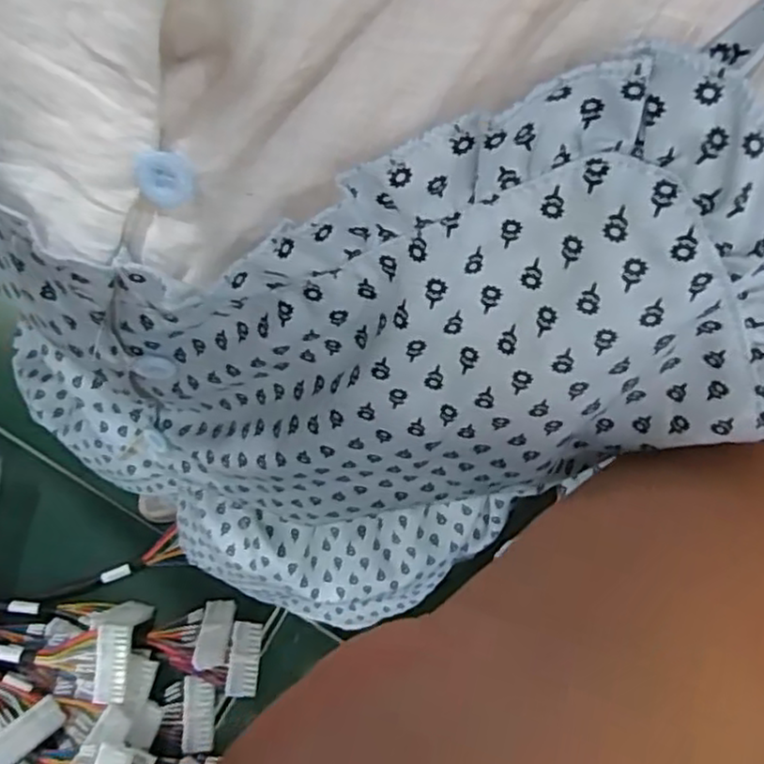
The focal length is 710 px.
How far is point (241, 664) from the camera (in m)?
0.522
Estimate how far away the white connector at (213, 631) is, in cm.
52.2
